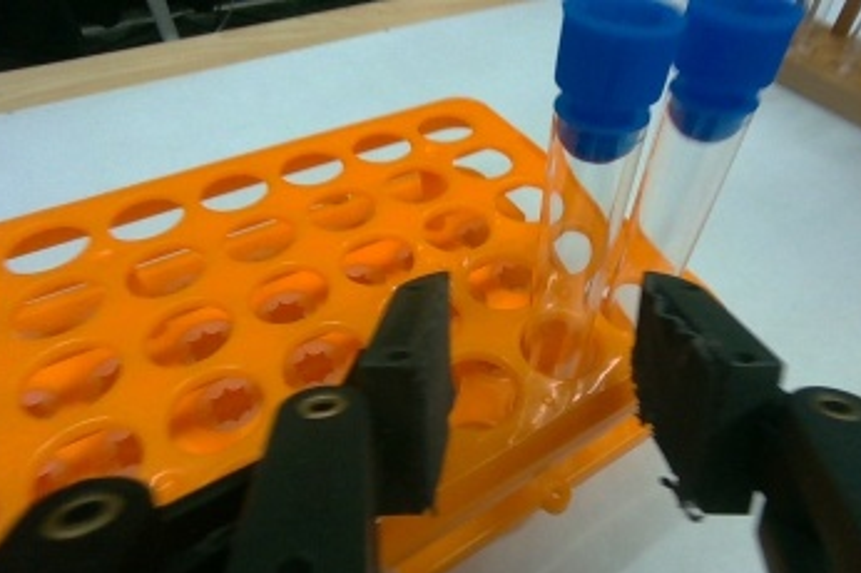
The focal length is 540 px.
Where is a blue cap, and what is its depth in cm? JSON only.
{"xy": [618, 31], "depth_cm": 6.6}
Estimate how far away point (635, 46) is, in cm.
6.7
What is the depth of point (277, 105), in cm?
27.2
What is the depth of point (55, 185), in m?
0.22
